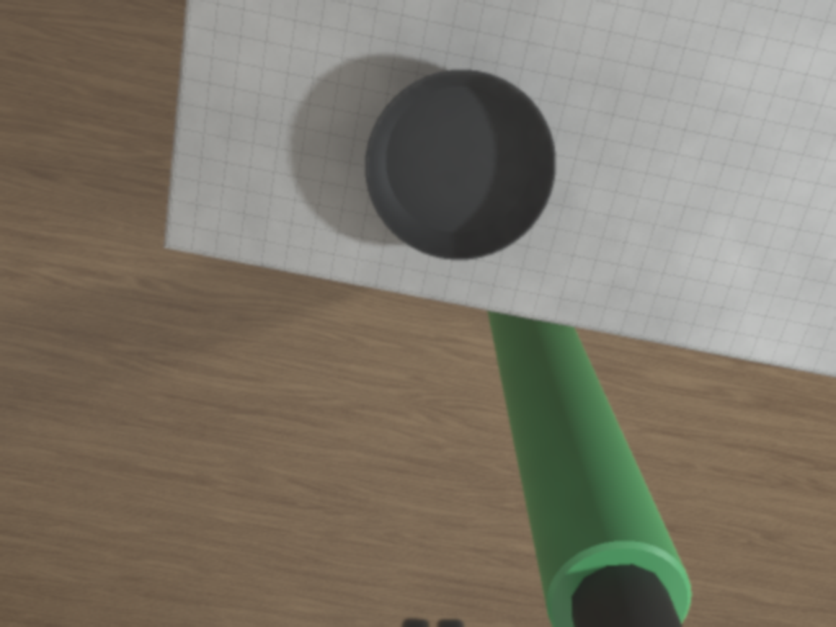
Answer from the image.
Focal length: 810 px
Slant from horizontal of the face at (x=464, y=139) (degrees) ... 0°
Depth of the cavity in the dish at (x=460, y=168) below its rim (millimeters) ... 19 millimeters
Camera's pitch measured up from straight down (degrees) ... 21°
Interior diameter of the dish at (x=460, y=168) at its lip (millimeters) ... 92 millimeters
